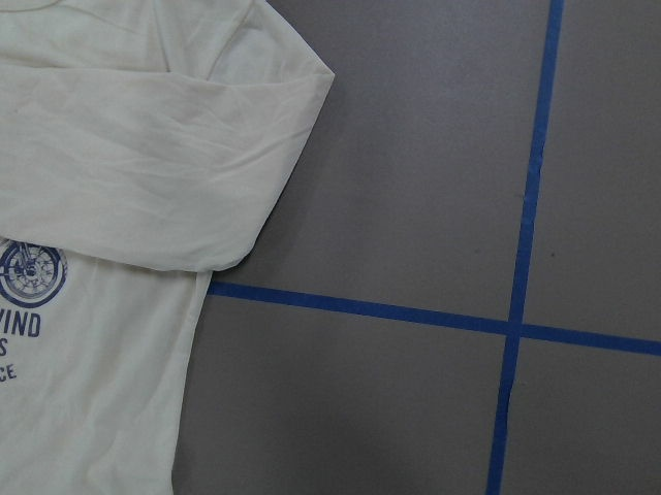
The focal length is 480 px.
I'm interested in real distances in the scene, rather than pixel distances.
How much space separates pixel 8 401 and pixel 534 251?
387 mm

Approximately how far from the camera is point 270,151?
1.098ft

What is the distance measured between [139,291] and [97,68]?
0.165 m

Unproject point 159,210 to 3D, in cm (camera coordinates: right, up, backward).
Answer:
(-12.2, 2.5, -33.9)

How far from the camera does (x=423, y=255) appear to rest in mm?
343

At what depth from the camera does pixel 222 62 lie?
0.347m

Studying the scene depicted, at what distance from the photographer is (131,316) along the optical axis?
0.337m

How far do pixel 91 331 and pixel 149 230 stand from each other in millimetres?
82

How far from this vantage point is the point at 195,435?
1.103 feet

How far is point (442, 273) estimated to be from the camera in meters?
0.342

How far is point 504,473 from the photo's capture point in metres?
0.337

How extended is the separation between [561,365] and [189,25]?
0.364m

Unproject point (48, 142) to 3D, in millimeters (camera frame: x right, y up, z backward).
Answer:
(-203, 74, -341)

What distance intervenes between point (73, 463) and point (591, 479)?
364mm

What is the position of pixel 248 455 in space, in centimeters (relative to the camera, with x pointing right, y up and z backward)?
(-5.9, -14.8, -33.6)

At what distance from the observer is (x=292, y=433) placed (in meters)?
0.337

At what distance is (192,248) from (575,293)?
27.5 cm

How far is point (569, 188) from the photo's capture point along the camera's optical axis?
13.60 inches
